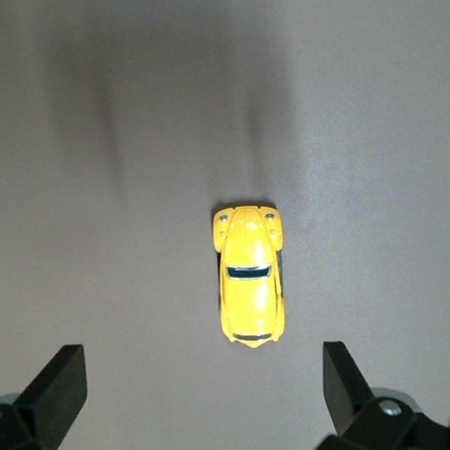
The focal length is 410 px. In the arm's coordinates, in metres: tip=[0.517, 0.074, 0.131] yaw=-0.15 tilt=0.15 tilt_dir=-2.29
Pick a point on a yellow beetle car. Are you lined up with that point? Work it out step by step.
Yellow beetle car: at (246, 231)
Spot straight below the gripper: (224, 263)
Offset right in the picture ≈ 0.014 m
Offset up in the picture ≈ 0.020 m
Picture right, in the arm's axes = (cos(yaw), sin(yaw)) = (cos(-0.15), sin(-0.15)) = (0.989, -0.149)
Picture up, in the arm's axes = (-sin(yaw), cos(yaw)) = (0.149, 0.989)
Move = offset right × picture right + offset up × picture up = 0.014 × (0.989, -0.149) + 0.020 × (0.149, 0.989) = (0.017, 0.018) m
Goal = tip + move = (0.517, 0.074) + (0.017, 0.018) = (0.534, 0.092) m
Length of the move = √(0.017² + 0.018²) = 0.025 m
Lined up (within 0.02 m)? 0.025 ≥ 0.02, so no
